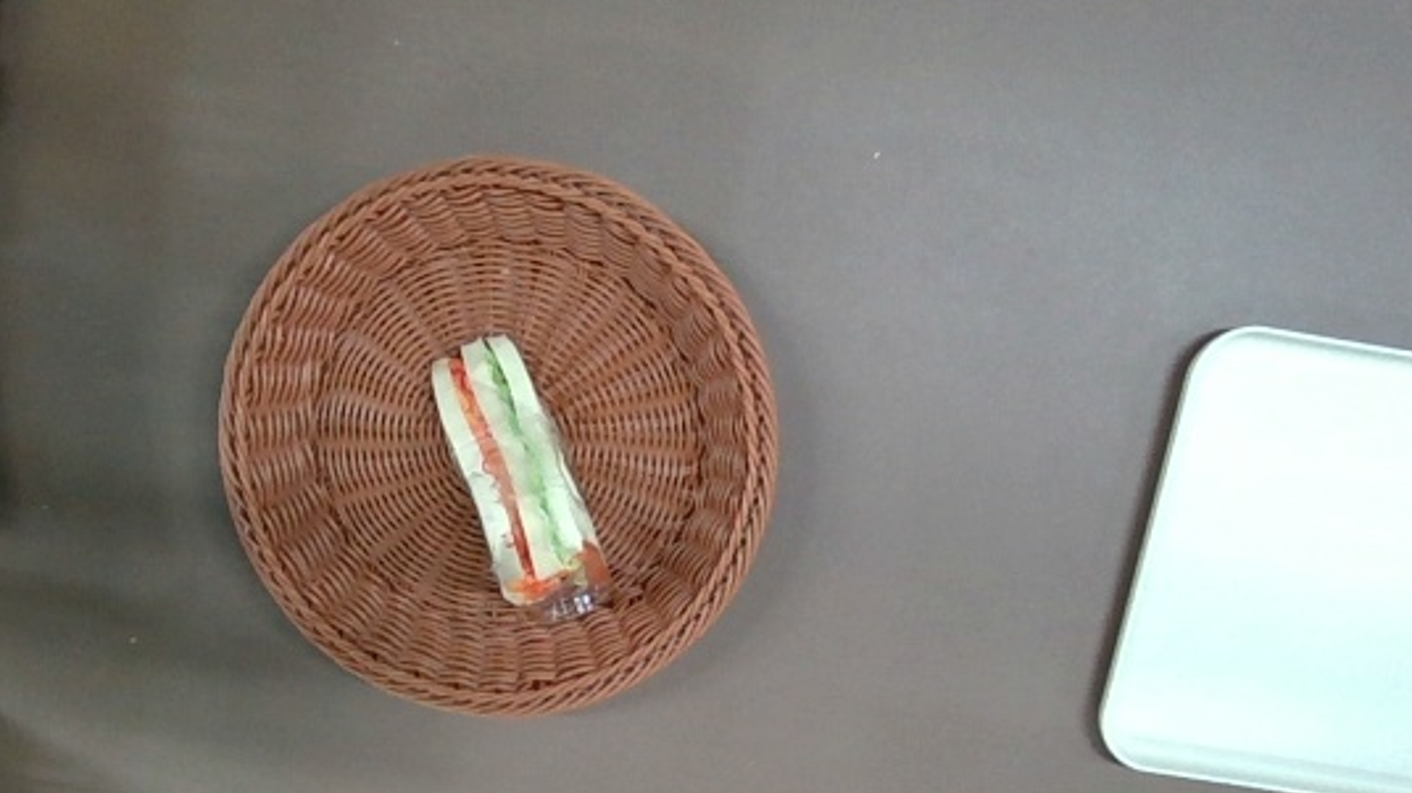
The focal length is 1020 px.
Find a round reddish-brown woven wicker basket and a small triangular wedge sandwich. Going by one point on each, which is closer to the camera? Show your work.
Round reddish-brown woven wicker basket: at (327, 301), depth ≈ 55.2 cm
Small triangular wedge sandwich: at (517, 472), depth ≈ 49.5 cm
Comparison: 49.5 < 55.2
Closer to the camera: small triangular wedge sandwich
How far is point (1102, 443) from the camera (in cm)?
58.2
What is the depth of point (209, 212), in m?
0.57
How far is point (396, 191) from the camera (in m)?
0.52
